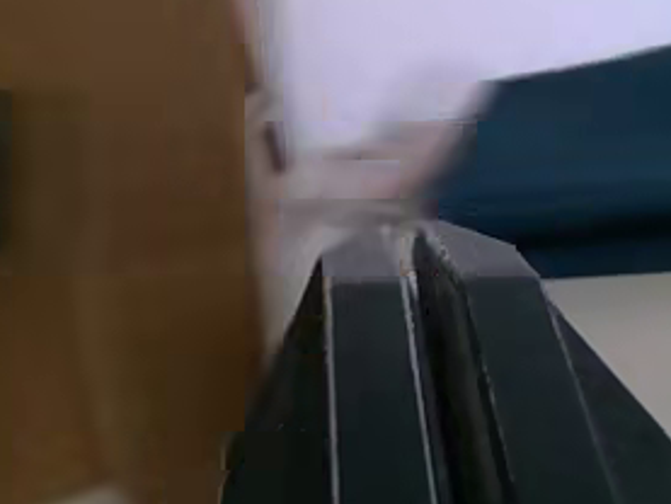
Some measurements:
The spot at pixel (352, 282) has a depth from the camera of 0.078 m.
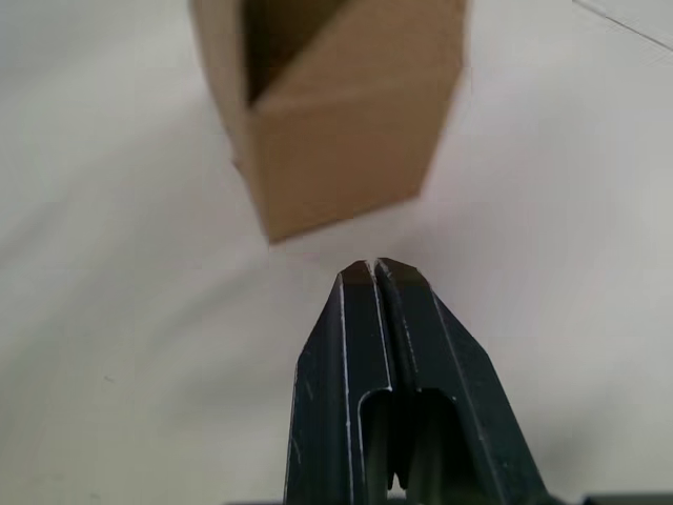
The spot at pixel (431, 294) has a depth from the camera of 0.076 m.
